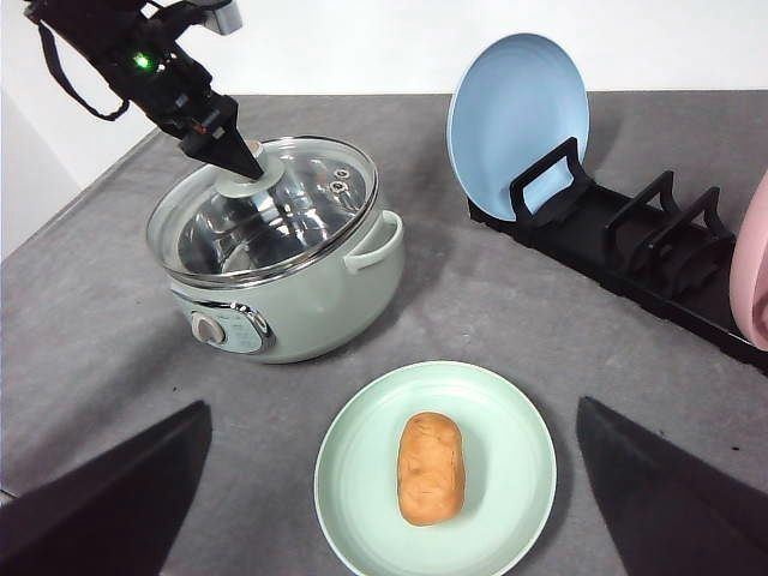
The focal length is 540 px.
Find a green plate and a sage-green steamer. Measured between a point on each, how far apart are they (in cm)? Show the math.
Green plate: at (360, 479), depth: about 47.1 cm
Sage-green steamer: at (312, 312), depth: about 51.2 cm
Difference across the image: about 15.0 cm
Depth difference = 51.2 - 47.1 = 4.1 cm
Straight-line distance = sqrt(difference across the image^2 + depth difference^2) = sqrt(15.0^2 + 4.1^2) = 15.6 cm
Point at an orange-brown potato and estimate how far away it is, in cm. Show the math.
Position in the image: (430, 469)
Edge pixels: (431, 412), (431, 525)
Size in pixels = 525 - 412 = 113 px
Physical size: about 8.7 cm
Depth = focal length * physical size / size in pixels = 540 * 8.7 / 113 = 41.6 cm
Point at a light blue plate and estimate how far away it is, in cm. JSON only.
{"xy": [517, 109], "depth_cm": 62.6}
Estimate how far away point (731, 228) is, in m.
0.577
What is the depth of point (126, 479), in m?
0.090
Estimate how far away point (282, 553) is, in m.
0.451
